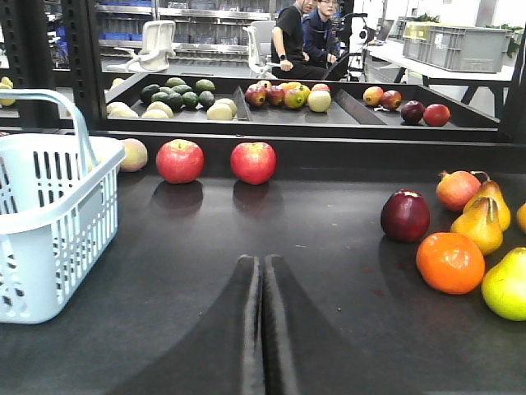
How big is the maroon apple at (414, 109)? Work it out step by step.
Actual size ≈ 7.6 cm
Edges: (404, 120), (421, 104)
Apparent size = √((421 − 404)² + (120 − 104)²) = 23 px
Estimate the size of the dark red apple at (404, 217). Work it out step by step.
Actual size ≈ 8.4 cm
Edges: (401, 241), (409, 190)
Apparent size = √((409 − 401)² + (241 − 190)²) = 52 px
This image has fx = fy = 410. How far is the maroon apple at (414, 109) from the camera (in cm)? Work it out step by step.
Depth = focal length × actual size / apparent size = 410 × 7.6 / 23 = 135.5 cm
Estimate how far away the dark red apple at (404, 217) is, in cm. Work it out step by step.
Depth = focal length × actual size / apparent size = 410 × 8.4 / 52 = 66.2 cm
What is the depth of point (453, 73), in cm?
214.7
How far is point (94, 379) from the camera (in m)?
0.406
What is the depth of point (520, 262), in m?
0.508
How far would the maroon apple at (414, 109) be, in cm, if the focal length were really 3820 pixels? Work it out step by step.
Depth = focal length × actual size / apparent size = 3820 × 7.6 / 23 = 1262.3 cm
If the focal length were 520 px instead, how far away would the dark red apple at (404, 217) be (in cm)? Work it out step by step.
Depth = focal length × actual size / apparent size = 520 × 8.4 / 52 = 84.0 cm
